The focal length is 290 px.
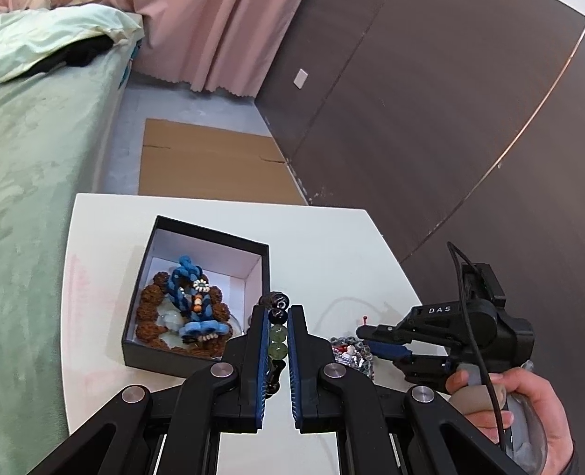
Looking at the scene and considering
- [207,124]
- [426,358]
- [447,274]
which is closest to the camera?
[426,358]

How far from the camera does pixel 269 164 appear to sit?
1280mm

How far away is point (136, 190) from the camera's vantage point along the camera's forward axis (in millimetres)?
841

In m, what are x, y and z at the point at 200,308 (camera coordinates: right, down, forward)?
(-0.064, 0.050, 0.191)

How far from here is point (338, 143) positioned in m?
1.05

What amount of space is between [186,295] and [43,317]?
132mm

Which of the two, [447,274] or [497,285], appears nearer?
[497,285]

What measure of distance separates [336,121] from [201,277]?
98.2 centimetres

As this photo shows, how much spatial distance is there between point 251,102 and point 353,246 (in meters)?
1.58

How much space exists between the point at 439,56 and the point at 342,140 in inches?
19.20

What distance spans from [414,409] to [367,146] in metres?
0.96

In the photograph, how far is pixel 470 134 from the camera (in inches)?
23.96

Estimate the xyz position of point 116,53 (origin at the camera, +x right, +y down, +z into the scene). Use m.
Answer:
(-0.462, -0.496, 0.543)

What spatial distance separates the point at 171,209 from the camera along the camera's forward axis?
11.83 inches

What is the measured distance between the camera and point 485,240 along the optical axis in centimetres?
58.6

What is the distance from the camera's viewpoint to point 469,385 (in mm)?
178

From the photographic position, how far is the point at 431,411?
5.7cm

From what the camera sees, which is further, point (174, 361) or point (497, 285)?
point (497, 285)

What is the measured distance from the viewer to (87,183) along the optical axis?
34.2cm

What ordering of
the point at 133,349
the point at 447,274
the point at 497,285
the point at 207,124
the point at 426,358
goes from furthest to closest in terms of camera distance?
the point at 207,124, the point at 447,274, the point at 426,358, the point at 497,285, the point at 133,349

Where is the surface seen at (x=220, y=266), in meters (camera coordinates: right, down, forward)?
(-0.067, 0.027, 0.264)

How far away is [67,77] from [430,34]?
98.9 cm

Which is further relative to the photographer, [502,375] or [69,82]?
[69,82]
